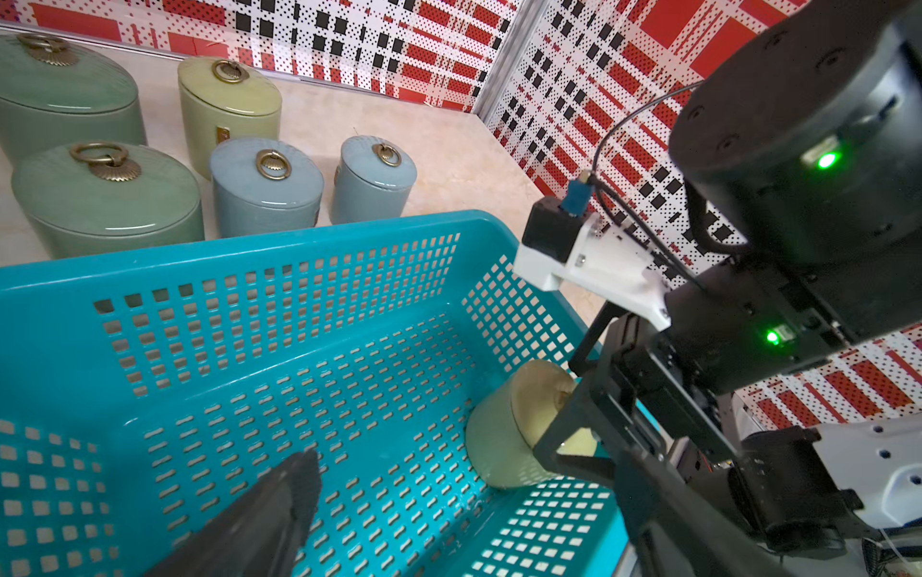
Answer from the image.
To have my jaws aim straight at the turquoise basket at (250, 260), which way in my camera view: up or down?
up
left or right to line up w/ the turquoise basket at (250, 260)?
left
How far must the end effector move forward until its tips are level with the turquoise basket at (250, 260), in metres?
0.118
